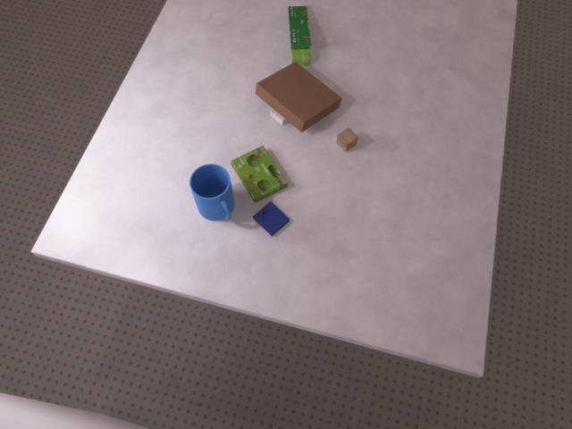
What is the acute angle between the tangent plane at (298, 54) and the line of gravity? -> about 89 degrees
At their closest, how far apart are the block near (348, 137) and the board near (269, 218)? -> about 23.0 centimetres
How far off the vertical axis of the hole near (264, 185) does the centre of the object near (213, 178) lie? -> about 11.9 centimetres
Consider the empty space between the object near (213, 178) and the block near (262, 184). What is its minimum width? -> about 3.6 centimetres
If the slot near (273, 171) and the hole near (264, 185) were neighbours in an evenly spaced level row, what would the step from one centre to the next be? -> about 4.4 centimetres
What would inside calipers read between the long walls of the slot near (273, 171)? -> about 1.6 centimetres
